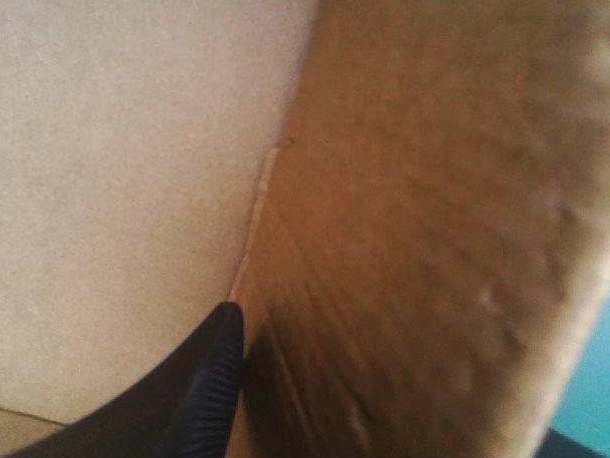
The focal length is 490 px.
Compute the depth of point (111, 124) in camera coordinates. 14.3 cm
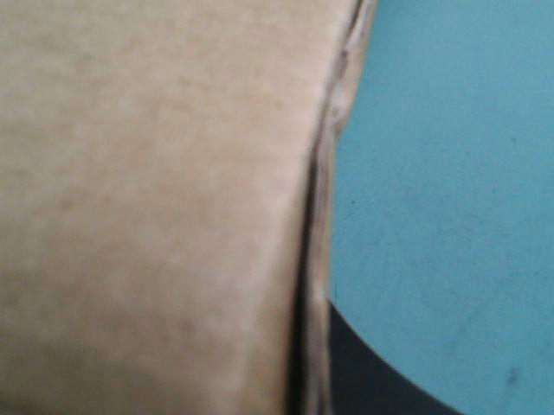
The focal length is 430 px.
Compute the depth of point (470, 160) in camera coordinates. 27.0 cm
